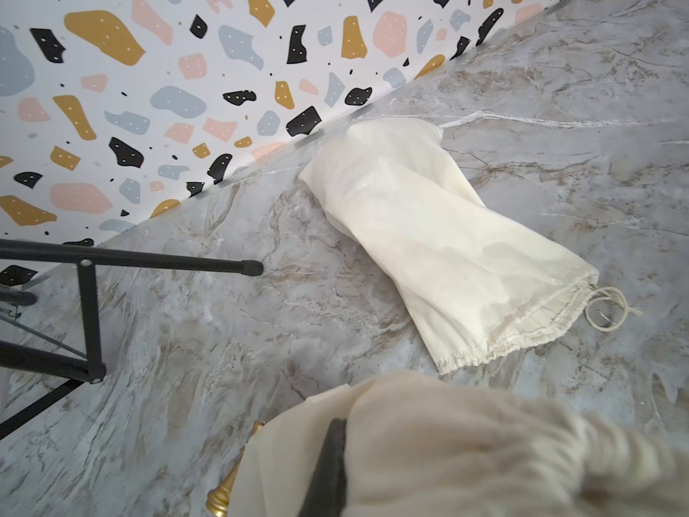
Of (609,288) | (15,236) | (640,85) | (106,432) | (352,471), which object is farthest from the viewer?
(15,236)

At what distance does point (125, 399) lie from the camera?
318mm

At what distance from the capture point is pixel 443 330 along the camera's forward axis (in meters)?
0.24

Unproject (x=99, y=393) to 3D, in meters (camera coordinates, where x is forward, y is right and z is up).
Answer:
(0.327, -0.272, -0.141)

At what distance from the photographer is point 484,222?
242 millimetres

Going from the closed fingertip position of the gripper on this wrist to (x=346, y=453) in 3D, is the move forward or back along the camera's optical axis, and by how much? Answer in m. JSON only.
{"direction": "back", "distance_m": 0.018}

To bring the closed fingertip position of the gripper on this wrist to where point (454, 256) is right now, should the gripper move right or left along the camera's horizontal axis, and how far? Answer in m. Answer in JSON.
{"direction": "right", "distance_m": 0.088}

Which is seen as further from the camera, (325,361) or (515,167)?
(515,167)

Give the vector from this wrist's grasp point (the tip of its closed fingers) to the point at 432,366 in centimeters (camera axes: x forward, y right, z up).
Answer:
(16.9, 7.8, -4.0)

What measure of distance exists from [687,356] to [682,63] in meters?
0.37

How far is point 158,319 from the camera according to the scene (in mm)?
357

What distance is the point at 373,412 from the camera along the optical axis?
0.10 meters

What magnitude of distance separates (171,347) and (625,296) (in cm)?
46.4

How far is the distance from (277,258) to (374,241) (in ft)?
0.52

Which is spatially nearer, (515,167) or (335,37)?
(515,167)

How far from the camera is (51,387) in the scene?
1.138 feet

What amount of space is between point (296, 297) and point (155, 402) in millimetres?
178

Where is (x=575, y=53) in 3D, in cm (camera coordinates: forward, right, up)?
(41.2, 33.2, 27.5)

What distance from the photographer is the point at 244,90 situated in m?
0.39

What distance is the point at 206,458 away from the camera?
0.27m

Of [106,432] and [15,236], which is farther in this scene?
[15,236]

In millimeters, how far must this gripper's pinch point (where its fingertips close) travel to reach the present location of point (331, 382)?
193

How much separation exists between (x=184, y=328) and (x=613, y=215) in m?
0.48

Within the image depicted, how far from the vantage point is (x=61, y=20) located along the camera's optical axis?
29.0cm

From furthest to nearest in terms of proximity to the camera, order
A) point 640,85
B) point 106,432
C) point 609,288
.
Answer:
point 640,85 > point 106,432 > point 609,288

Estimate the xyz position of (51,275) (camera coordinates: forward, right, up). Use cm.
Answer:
(44.0, -42.9, -2.4)

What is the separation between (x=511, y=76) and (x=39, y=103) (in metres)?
0.58
